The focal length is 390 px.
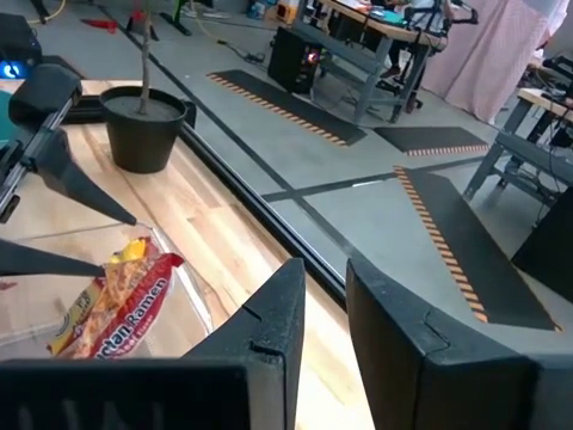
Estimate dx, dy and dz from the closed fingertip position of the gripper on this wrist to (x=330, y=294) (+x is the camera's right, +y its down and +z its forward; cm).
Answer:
(4.2, 8.2, 38.6)

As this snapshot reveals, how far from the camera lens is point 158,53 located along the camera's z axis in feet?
11.000

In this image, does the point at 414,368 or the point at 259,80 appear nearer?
the point at 414,368

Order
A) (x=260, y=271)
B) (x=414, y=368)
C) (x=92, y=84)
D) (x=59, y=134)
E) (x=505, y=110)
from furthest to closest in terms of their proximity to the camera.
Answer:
(x=505, y=110)
(x=92, y=84)
(x=260, y=271)
(x=59, y=134)
(x=414, y=368)

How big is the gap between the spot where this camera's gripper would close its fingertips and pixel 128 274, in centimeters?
19.8

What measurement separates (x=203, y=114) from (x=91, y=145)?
2126 mm

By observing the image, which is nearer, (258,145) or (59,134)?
(59,134)

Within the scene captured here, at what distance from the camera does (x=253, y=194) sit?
0.601 meters

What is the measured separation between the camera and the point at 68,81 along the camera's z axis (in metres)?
0.264

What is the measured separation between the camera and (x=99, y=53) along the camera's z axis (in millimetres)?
2985

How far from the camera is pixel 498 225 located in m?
2.556

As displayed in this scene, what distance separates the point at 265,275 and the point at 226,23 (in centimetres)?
486.2

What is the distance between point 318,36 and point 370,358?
356.5 cm

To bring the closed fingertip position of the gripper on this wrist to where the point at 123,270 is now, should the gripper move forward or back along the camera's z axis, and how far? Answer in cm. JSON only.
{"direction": "forward", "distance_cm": 15.8}

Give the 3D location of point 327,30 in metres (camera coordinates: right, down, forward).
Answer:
(0.364, -1.624, 3.416)

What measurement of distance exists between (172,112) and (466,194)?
263.3cm

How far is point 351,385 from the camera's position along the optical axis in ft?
1.318

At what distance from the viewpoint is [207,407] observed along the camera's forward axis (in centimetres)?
3.6

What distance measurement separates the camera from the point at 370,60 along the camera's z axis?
303.4 centimetres

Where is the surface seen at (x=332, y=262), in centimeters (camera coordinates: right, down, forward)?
(21.4, 21.8, 181.8)

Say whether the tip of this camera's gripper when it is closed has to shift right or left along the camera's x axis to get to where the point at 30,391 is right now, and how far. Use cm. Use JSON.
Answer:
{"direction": "left", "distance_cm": 3.6}

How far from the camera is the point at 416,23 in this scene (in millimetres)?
2997

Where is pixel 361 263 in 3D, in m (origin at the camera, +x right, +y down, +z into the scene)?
(0.019, 0.013, 0.101)

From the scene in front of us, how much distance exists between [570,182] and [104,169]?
2440 mm

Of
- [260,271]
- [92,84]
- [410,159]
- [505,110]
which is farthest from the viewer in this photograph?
[505,110]

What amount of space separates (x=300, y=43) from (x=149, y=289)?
11.167 ft

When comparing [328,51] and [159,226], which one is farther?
[328,51]
